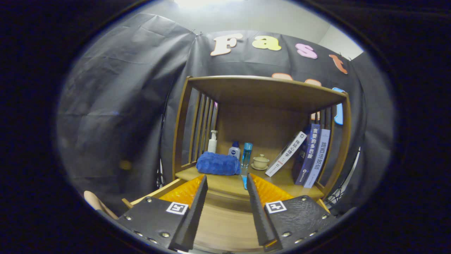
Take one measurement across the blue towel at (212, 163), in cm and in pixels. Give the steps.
Actual size ≈ 16.4 cm
Endpoints: (197, 161), (240, 168)
Apparent size = sqrt((240 - 197)^2 + (168 - 161)^2) = 44 px
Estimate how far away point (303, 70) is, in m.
0.551
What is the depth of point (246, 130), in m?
0.623
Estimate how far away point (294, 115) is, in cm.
55.5
